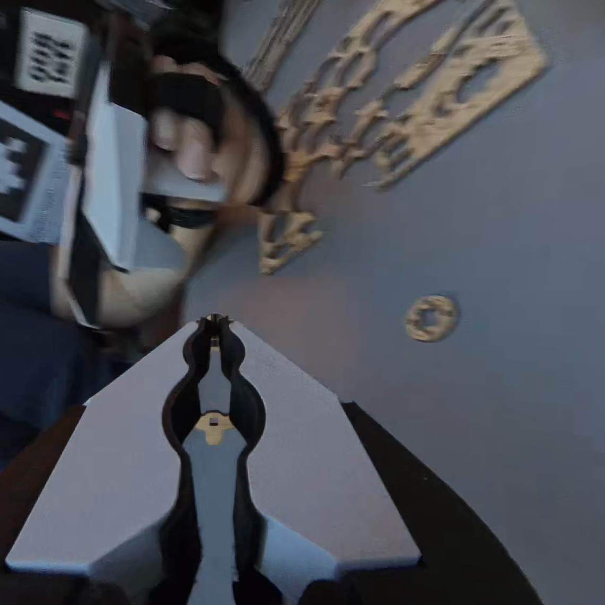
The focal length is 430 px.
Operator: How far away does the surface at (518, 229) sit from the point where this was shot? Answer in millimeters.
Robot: Estimated at 205 mm.
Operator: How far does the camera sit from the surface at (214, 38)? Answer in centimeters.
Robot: Estimated at 68.9 cm.
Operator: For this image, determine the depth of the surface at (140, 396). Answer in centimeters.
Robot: Depth: 9.0 cm.
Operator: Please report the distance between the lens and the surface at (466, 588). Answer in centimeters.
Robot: Maybe 6.1 cm.
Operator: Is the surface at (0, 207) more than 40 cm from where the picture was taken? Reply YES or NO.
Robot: YES
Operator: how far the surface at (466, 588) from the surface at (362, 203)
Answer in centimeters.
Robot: Somewhere around 24.2 cm.
